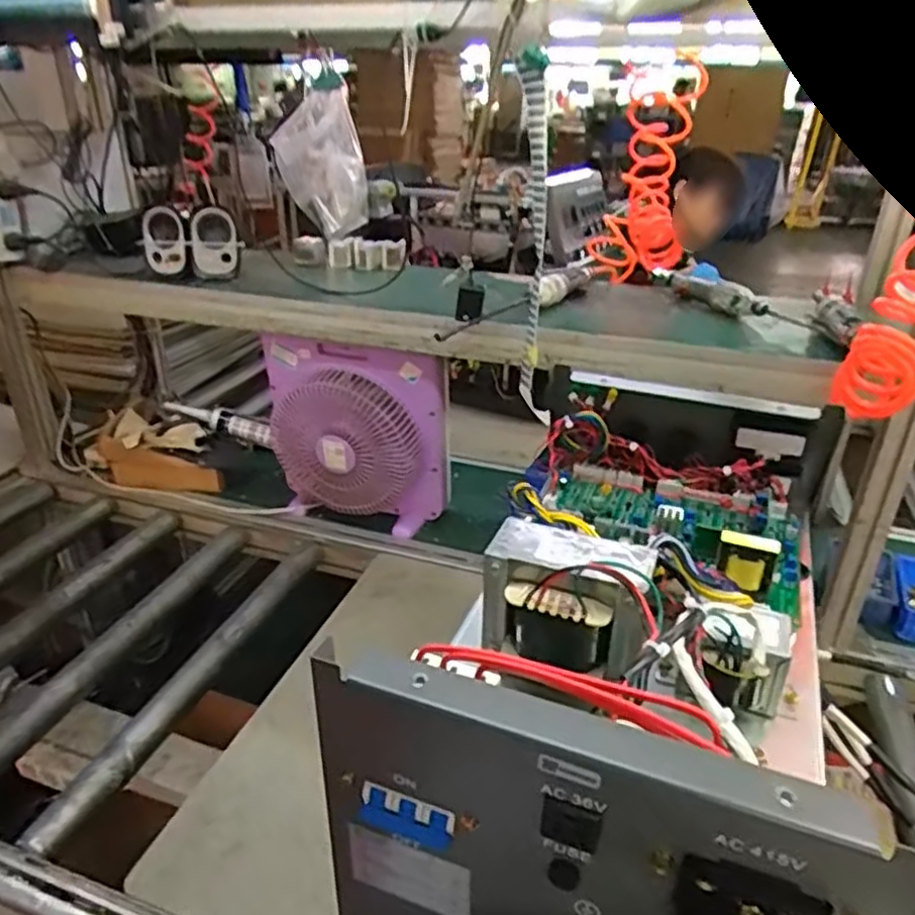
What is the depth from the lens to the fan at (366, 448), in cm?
120.3
